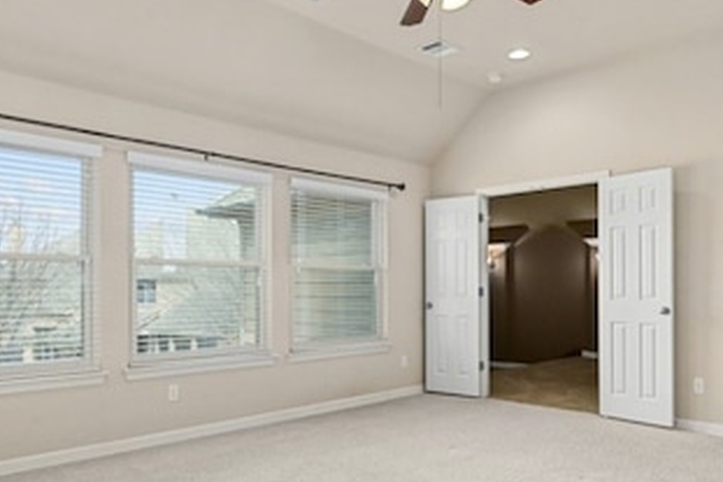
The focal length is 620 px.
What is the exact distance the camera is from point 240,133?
5.46 metres

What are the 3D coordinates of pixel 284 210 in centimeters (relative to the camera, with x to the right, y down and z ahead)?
(-69, -26, 572)

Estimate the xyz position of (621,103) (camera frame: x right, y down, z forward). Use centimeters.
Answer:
(232, -120, 560)

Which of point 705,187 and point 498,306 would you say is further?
point 498,306

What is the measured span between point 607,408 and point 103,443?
165 inches

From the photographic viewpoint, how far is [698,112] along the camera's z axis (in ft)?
16.9

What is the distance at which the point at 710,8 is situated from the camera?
463 centimetres

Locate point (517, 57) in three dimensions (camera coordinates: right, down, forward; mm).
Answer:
(1381, -1595, 5604)

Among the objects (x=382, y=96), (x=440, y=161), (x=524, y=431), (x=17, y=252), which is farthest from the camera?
(x=440, y=161)

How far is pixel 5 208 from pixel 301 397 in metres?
2.86

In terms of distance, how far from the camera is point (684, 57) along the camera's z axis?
5.25 metres

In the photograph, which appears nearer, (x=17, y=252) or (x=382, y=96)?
(x=17, y=252)

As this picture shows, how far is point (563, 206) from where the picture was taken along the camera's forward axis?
8.87 meters

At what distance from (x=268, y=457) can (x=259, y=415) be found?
111 cm

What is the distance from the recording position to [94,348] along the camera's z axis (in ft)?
14.6

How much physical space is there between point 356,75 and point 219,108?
122 cm

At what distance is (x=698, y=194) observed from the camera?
5.10 m

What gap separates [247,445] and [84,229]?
197 centimetres

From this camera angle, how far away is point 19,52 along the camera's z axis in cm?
413

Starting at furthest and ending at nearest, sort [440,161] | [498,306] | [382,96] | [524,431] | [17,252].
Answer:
1. [498,306]
2. [440,161]
3. [382,96]
4. [524,431]
5. [17,252]

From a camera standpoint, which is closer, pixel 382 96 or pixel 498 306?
pixel 382 96

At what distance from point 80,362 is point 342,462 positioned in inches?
78.6

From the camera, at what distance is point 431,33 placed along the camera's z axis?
5.14 meters
